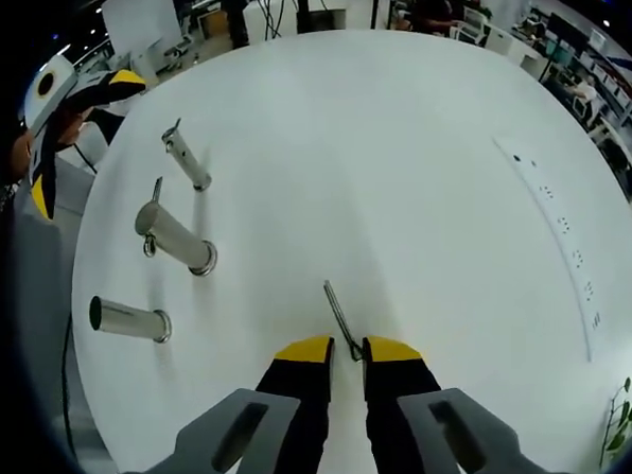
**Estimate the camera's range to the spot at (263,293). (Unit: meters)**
0.138

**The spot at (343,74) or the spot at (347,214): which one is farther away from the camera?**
spot at (343,74)

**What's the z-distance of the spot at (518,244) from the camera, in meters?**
0.132

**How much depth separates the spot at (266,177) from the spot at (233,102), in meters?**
0.060

